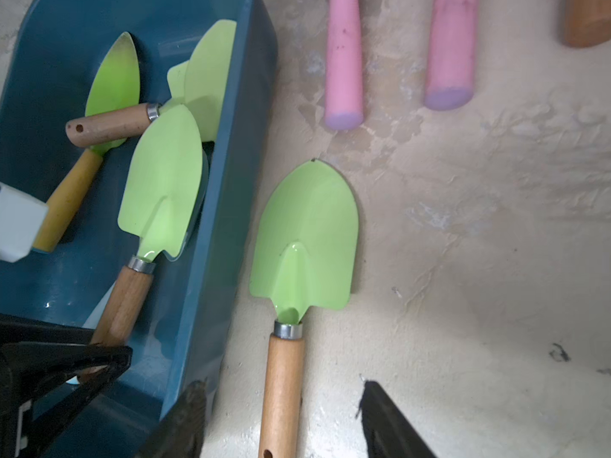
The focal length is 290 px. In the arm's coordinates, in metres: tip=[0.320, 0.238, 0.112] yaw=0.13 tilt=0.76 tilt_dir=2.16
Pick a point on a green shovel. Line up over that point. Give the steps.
Green shovel: at (305, 234)
Spot straight below the gripper: (345, 356)
Offset right in the image ≈ -0.021 m
Offset up in the image ≈ 0.073 m
Image right, in the arm's axes = (cos(yaw), sin(yaw)) = (cos(0.13), sin(0.13)) = (0.992, 0.130)
Image up, in the arm's axes = (-sin(yaw), cos(yaw)) = (-0.130, 0.992)
Move = offset right × image right + offset up × image up = -0.021 × (0.992, 0.130) + 0.073 × (-0.130, 0.992) = (-0.030, 0.070) m
New position = tip + move = (0.320, 0.238) + (-0.030, 0.070) = (0.290, 0.308) m
Distance to move = √((-0.030)² + 0.070²) = 0.076 m
Lined up already (within 0.02 m)? 0.076 ≥ 0.02, so no
